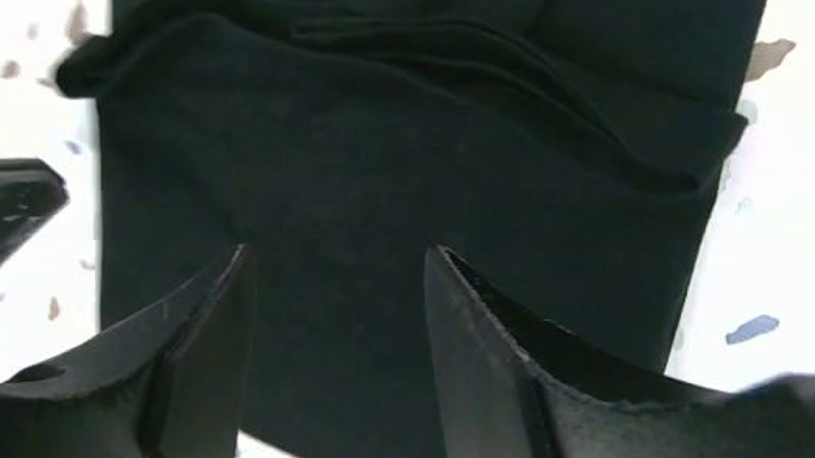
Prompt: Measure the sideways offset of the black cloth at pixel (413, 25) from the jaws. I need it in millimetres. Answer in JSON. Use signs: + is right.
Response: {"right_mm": 24}

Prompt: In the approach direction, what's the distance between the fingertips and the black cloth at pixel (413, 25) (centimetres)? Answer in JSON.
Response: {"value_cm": 8.5}

